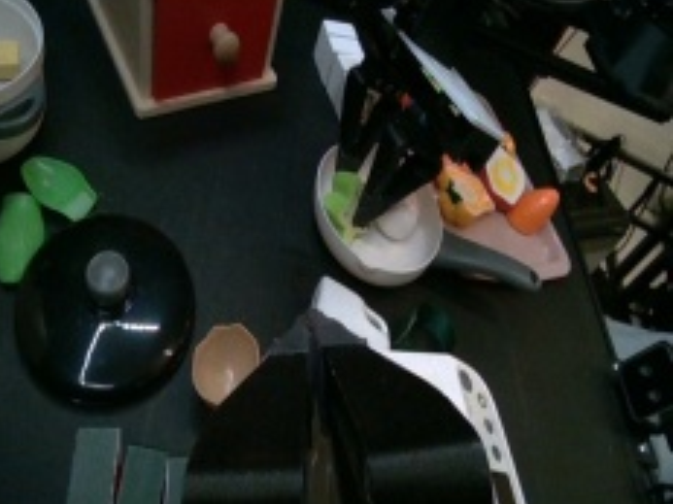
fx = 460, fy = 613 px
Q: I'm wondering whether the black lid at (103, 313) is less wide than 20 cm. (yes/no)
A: yes
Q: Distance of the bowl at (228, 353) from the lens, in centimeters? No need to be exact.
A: Approximately 29 cm.
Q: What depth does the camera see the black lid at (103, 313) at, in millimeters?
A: Somewhere near 269 mm.
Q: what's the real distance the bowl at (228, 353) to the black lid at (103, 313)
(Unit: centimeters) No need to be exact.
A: approx 8 cm
